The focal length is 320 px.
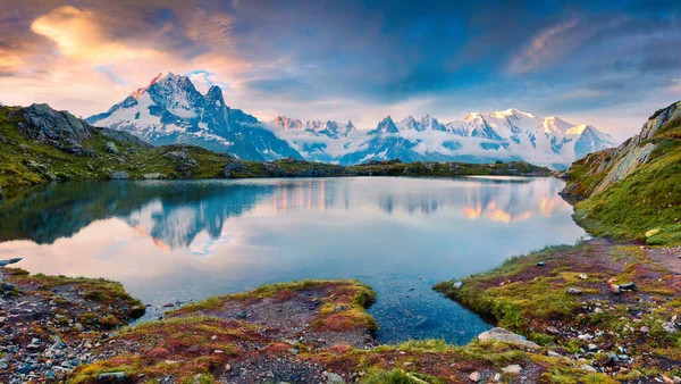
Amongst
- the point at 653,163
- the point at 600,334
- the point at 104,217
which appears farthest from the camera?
the point at 104,217

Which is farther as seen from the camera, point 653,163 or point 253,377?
point 653,163

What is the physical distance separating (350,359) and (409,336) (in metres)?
9.69

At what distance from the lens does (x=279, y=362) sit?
701 inches

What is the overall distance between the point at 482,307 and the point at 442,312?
12.6 ft

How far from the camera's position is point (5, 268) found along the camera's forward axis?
1363 inches

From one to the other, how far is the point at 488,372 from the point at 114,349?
20502 mm

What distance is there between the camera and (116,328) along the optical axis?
84.1 feet

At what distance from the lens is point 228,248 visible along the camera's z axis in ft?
171

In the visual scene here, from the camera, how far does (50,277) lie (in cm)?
3381

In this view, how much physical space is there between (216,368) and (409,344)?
1130cm

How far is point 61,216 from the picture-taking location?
7381cm

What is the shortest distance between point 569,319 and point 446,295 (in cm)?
1124

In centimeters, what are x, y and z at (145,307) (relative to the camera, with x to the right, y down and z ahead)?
(-1831, 1083, 3050)

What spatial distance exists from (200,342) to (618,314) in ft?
91.6

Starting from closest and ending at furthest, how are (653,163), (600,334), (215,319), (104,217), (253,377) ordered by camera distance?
(253,377) → (600,334) → (215,319) → (653,163) → (104,217)

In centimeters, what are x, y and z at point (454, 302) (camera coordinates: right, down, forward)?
(1119, 1085, 3181)

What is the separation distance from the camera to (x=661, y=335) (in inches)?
742

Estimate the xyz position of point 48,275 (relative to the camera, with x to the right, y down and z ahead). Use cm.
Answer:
(-3143, 897, 3488)

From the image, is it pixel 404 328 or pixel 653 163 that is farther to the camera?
pixel 653 163

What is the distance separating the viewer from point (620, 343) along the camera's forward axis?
1927cm

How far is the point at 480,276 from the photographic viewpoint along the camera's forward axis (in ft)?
123

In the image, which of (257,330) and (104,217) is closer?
(257,330)
